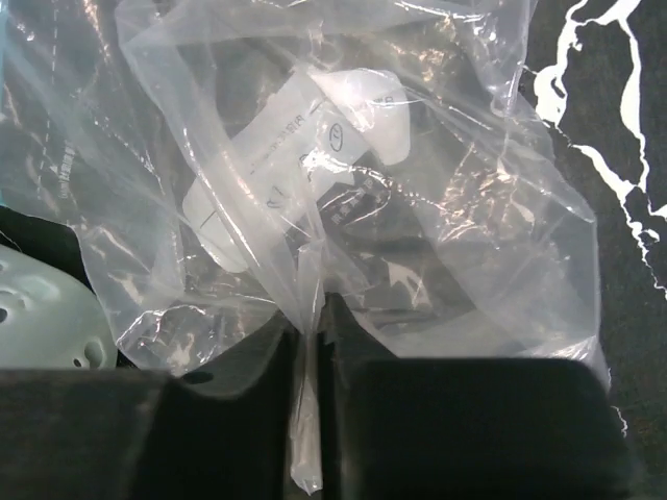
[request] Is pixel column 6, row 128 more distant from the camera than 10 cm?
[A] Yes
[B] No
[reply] A
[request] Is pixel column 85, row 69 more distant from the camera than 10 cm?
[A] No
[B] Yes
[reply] B
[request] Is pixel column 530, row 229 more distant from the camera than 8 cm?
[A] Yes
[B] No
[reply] A
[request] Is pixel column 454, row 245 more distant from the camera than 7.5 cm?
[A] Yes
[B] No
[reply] A
